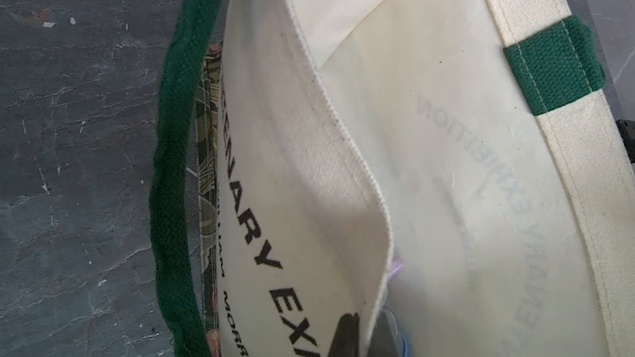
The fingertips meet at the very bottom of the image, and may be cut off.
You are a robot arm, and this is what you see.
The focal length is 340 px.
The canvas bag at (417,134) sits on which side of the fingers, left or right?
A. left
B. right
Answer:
B. right
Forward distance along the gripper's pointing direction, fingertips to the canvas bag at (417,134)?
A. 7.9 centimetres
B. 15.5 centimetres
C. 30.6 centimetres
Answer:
B. 15.5 centimetres
